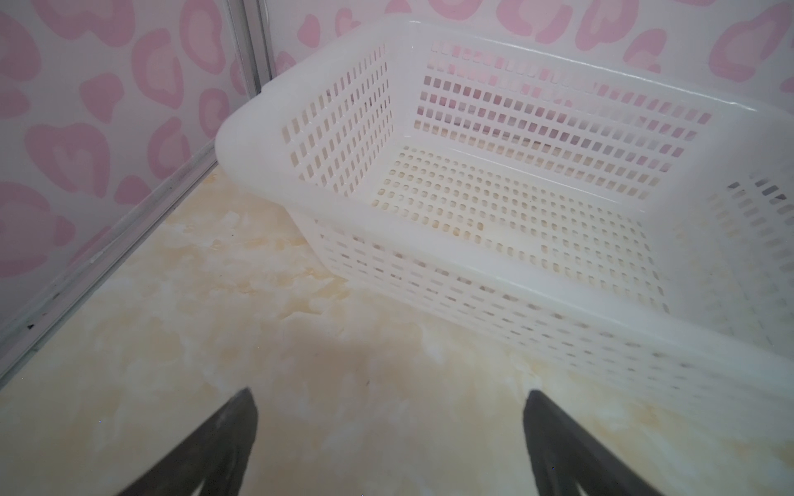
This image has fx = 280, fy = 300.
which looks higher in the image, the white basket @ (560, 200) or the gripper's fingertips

the white basket @ (560, 200)

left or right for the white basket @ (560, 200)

right

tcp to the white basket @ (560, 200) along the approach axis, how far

20.8 cm

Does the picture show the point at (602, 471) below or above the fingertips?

below

